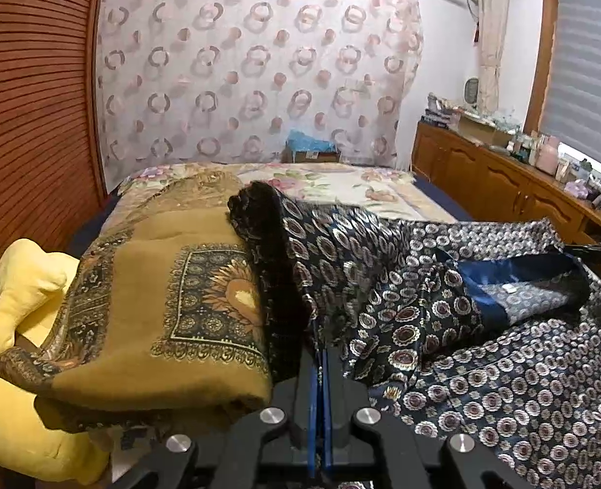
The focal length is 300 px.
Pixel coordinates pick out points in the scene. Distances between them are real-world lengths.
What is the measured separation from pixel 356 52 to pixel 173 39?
1186 millimetres

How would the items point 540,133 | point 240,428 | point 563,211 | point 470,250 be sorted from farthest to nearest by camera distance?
point 540,133, point 563,211, point 470,250, point 240,428

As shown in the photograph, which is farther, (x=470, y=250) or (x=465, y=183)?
(x=465, y=183)

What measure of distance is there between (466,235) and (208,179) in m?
0.344

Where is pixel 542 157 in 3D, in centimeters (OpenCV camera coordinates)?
(141.4, -57.6, 131.5)

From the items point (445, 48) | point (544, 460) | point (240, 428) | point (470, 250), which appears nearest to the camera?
point (240, 428)

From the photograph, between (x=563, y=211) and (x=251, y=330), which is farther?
(x=563, y=211)

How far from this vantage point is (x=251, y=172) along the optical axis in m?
1.292

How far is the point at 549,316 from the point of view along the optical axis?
23.9 centimetres

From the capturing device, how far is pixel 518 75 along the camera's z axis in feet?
4.783

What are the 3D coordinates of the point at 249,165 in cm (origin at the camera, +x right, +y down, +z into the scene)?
(-23.3, -36.2, 134.4)

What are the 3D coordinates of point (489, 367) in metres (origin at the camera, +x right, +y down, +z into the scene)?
(0.147, 0.093, 0.188)

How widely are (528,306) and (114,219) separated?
3.190ft

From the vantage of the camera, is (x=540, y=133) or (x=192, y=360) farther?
(x=540, y=133)

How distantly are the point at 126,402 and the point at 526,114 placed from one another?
2.326 m

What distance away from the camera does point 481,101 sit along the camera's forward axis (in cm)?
173.0

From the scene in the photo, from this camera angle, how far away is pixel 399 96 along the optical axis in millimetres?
1931

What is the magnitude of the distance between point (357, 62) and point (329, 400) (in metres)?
2.164

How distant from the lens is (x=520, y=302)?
0.240 meters

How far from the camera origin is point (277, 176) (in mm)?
1284

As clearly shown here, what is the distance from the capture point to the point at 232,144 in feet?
6.285

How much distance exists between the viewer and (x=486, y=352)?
0.202 m

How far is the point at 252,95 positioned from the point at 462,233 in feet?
5.824
